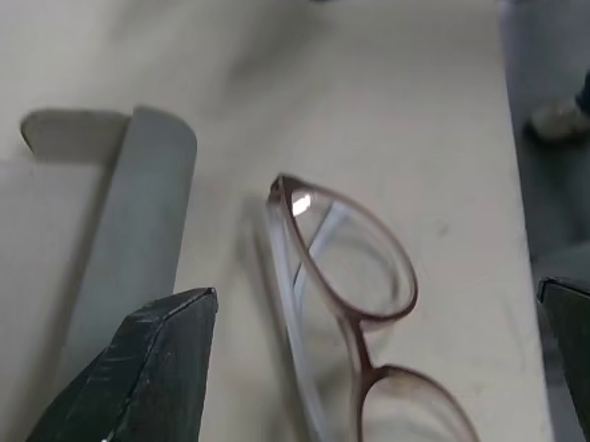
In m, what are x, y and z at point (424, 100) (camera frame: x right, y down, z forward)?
(0.055, -0.051, 0.223)

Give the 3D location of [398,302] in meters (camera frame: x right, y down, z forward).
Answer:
(0.033, 0.026, 0.165)

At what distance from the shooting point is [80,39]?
0.227 metres

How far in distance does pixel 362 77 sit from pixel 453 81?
0.041 metres

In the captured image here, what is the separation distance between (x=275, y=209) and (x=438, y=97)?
0.309 ft

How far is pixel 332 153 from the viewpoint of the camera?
0.662ft

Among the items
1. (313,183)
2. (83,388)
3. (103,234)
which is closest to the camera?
(83,388)

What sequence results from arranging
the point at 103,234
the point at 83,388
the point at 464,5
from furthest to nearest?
1. the point at 464,5
2. the point at 103,234
3. the point at 83,388

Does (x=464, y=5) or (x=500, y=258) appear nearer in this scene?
(x=500, y=258)

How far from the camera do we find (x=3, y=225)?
0.168 metres

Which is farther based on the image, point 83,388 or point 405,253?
point 405,253

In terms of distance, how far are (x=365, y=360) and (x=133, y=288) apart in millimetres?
69

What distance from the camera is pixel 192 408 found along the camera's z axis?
0.283 feet

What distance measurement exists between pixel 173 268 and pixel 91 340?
3.7 cm

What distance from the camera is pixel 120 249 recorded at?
5.45 inches

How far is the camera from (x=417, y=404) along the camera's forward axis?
14.8 centimetres

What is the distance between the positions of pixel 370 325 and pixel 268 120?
3.61 inches

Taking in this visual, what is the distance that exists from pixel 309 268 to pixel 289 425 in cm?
4.9

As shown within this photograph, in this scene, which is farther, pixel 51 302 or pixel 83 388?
pixel 51 302

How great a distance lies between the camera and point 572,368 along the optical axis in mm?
91

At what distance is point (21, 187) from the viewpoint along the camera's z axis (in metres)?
0.176

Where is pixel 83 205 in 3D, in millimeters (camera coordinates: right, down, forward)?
(-67, -5, 171)

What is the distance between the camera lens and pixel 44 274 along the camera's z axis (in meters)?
0.158
